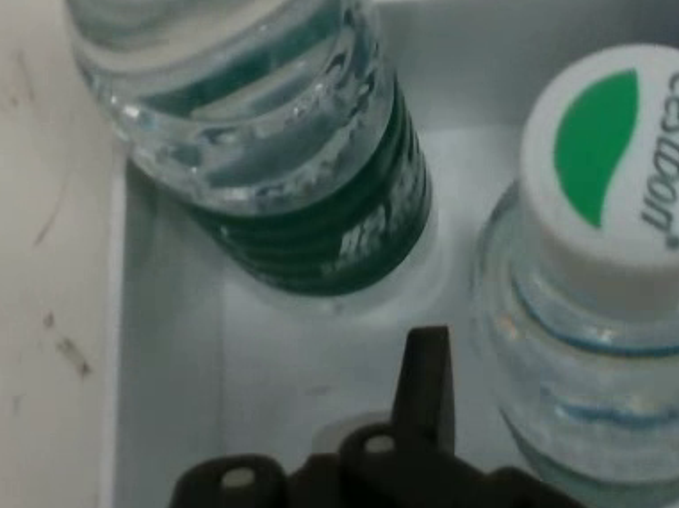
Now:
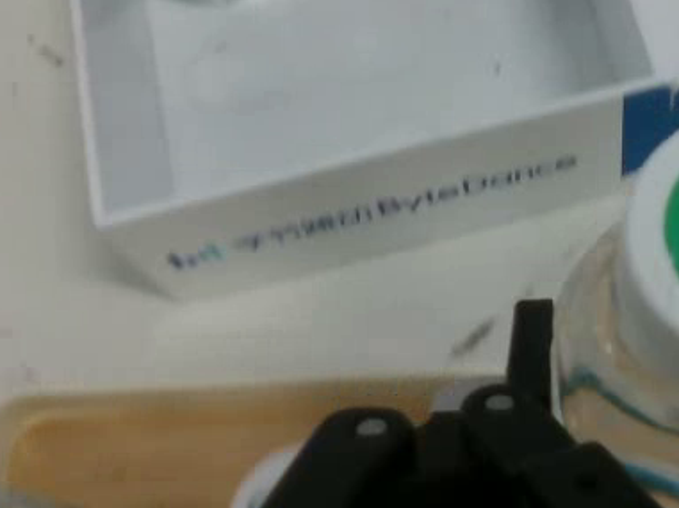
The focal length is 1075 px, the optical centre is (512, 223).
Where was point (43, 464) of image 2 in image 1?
out of view
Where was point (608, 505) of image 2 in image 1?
on the gripper
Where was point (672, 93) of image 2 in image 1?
out of view
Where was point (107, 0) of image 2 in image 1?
[166, 362]
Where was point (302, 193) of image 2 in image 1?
out of view
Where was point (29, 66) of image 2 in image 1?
[44, 368]
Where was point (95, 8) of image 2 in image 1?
[144, 405]
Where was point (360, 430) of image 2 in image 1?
on the gripper
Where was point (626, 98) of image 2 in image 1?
out of view
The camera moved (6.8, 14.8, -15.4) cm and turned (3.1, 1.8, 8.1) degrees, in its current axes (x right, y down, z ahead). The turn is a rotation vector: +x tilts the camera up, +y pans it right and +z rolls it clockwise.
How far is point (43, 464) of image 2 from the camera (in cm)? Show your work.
In image 1: out of view, so can't triangulate
Estimated depth ≈ 39.5 cm
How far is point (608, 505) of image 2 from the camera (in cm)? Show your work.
In image 1: it moves with the camera, so can't triangulate
Estimated depth ≈ 10.9 cm
